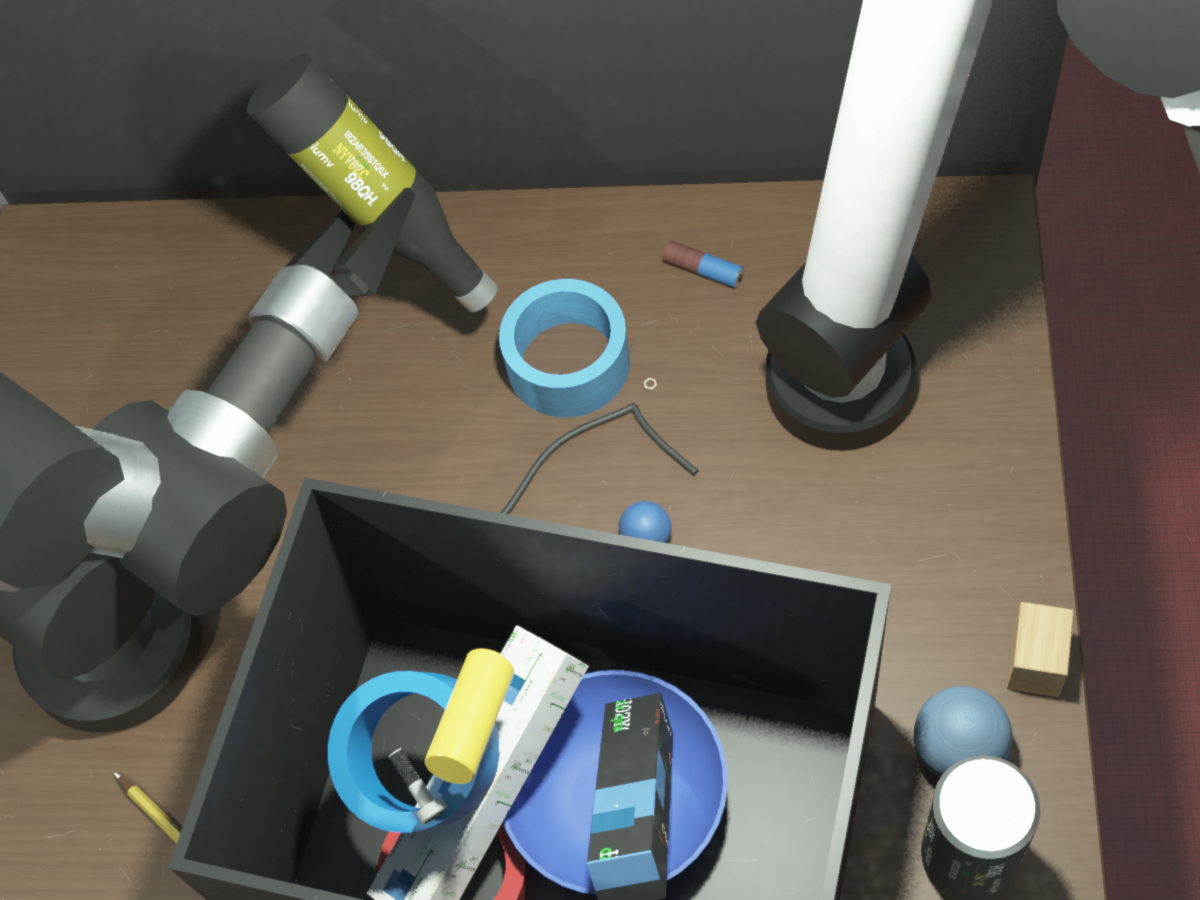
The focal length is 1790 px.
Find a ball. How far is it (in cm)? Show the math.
Position in the image: (961, 728)
Edges: (914, 740), (1007, 715)
Size in pixels = sqrt((1007 - 914)^2 + (740 - 715)^2) = 96 px
Actual size: about 6.4 cm
Depth = focal length * actual size / size in pixels = 1790 * 6.4 / 96 = 119.3 cm
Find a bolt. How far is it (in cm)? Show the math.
Position in the image: (418, 789)
Edges: (393, 752), (436, 817)
Size in pixels = sqrt((436 - 393)^2 + (817 - 752)^2) = 78 px
Actual size: about 5.0 cm
Depth = focal length * actual size / size in pixels = 1790 * 5.0 / 78 = 114.7 cm
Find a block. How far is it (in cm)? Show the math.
Position in the image: (1040, 649)
Edges: (1035, 693), (1045, 605)
Size in pixels = sqrt((1045 - 1035)^2 + (693 - 605)^2) = 89 px
Actual size: about 6.3 cm
Depth = focal length * actual size / size in pixels = 1790 * 6.3 / 89 = 126.7 cm
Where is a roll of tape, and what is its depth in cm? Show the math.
Position in the image: (552, 312)
Edges: (548, 281), (584, 414)
Size in pixels = sqrt((584 - 548)^2 + (414 - 281)^2) = 138 px
Actual size: about 11.0 cm
Depth = focal length * actual size / size in pixels = 1790 * 11.0 / 138 = 142.7 cm
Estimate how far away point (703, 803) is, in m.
1.233
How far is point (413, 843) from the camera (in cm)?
118.7
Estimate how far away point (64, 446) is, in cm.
108.6
